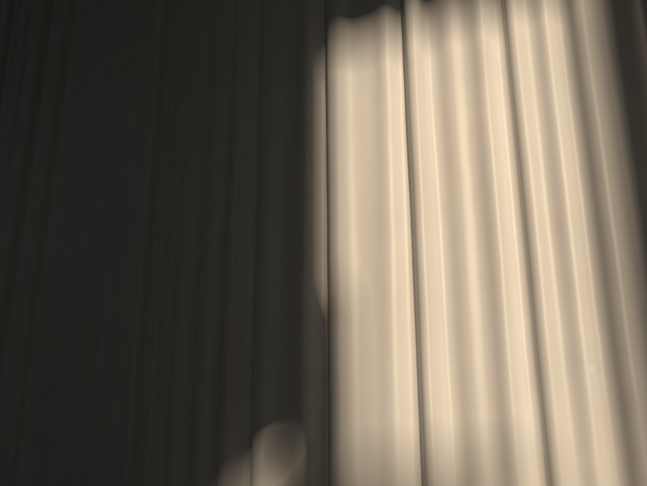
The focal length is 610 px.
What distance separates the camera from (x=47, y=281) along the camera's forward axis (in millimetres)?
5031

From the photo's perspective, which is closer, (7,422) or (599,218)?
(599,218)

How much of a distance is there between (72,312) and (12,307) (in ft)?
2.47

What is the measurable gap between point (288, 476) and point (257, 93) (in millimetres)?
2868

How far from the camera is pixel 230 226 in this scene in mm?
4379

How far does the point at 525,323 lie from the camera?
344 centimetres

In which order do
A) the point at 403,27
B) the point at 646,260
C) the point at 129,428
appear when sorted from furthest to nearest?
the point at 403,27 > the point at 129,428 > the point at 646,260

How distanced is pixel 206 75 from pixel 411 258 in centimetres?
238

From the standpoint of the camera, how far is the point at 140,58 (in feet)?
17.8

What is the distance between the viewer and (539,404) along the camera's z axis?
3224 millimetres

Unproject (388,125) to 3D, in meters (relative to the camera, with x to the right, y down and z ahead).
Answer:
(0.43, -0.77, 4.19)

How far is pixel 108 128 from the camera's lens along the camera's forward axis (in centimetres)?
529

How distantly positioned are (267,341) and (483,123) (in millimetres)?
1932

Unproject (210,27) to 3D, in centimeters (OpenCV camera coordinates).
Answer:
(-92, -171, 522)

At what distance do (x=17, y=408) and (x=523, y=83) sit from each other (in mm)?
4331

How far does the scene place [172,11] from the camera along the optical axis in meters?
5.51

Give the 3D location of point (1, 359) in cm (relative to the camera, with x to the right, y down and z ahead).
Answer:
(-267, 96, 496)

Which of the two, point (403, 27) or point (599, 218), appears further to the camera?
point (403, 27)

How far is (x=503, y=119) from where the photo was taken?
3938mm

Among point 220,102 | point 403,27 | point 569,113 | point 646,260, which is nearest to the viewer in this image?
point 646,260

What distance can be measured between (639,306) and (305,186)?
2.21 meters

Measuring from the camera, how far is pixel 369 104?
14.2 ft

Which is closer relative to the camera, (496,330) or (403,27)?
(496,330)
